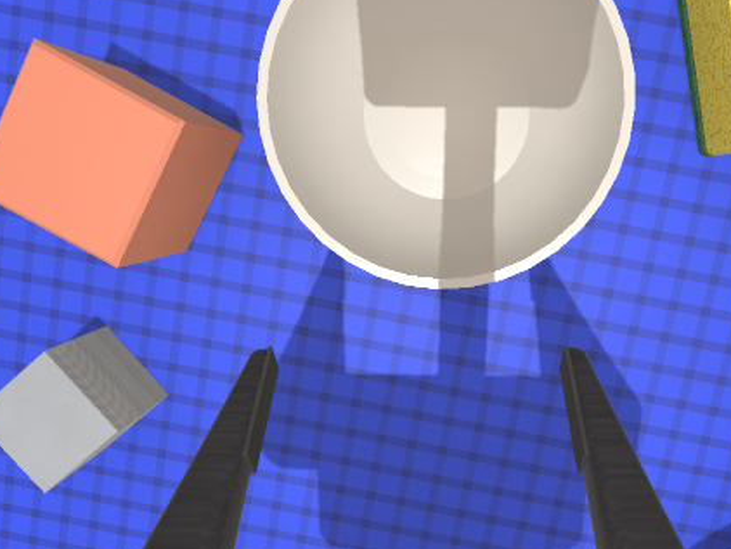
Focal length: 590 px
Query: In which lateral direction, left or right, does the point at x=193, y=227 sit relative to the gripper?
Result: Easy: left.
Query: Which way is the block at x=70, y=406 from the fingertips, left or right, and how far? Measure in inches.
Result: Estimate: 4.5 inches to the left.
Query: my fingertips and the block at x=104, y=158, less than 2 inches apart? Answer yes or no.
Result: No.
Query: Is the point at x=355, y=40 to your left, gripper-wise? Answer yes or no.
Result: Yes.
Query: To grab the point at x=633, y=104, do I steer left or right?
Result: Right, as far as I can tell.
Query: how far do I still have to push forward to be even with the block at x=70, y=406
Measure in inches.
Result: Approximately 1.0 inches.
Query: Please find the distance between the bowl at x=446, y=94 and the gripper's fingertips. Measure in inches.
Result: Something like 4.3 inches.
